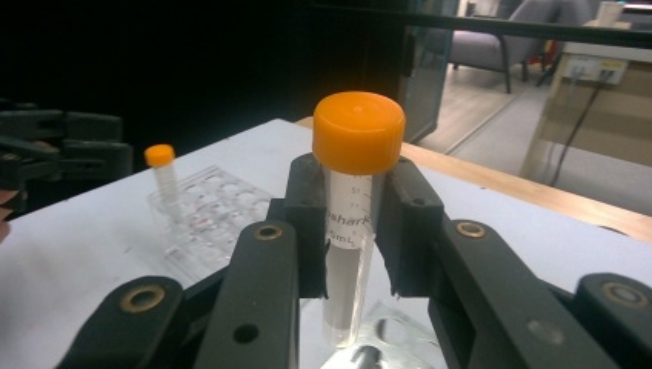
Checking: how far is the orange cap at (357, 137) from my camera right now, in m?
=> 0.071 meters.
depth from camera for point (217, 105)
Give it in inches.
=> 47.7 inches.
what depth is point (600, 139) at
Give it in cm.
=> 126.6 centimeters.
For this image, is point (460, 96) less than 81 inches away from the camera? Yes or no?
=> No.
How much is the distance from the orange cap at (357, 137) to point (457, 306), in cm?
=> 4.2 centimeters.
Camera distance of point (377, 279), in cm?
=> 31.9 centimeters.
